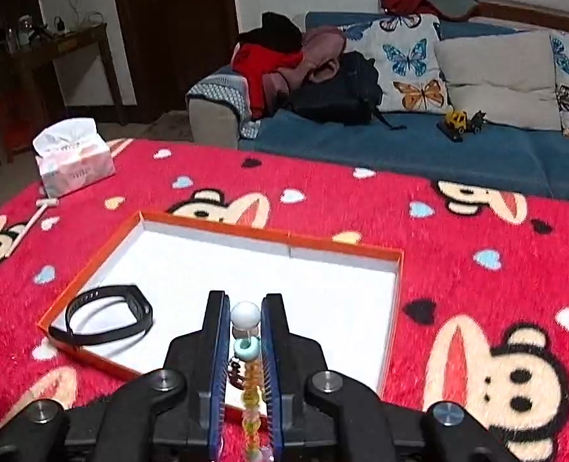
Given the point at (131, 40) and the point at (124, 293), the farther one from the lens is the point at (131, 40).
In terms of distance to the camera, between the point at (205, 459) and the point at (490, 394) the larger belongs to the point at (490, 394).
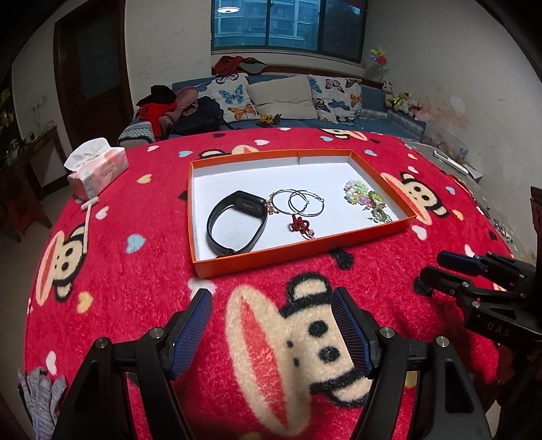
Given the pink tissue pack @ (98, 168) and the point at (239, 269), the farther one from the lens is the pink tissue pack @ (98, 168).
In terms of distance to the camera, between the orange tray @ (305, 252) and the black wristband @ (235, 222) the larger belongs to the black wristband.
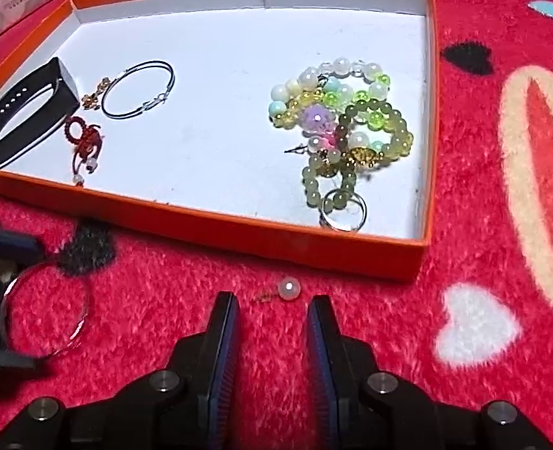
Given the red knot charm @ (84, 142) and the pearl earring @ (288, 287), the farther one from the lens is the red knot charm.
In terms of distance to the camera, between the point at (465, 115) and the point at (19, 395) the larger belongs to the point at (465, 115).
